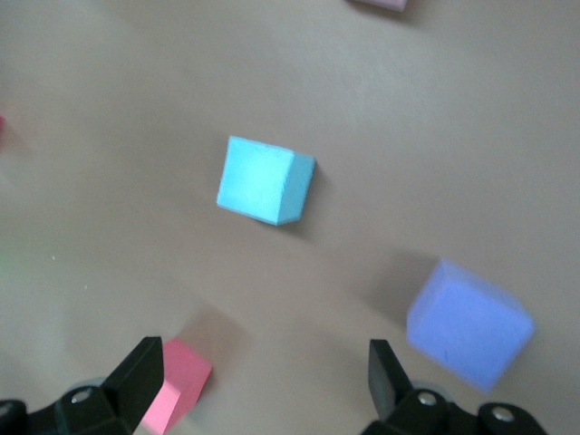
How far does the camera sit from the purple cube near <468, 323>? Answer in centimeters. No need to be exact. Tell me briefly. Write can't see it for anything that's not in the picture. 24 centimetres from the camera.
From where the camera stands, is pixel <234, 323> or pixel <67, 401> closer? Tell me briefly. Pixel <67, 401> sits closer.
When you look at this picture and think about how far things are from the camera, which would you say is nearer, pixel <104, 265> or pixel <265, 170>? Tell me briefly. Looks like pixel <265, 170>.
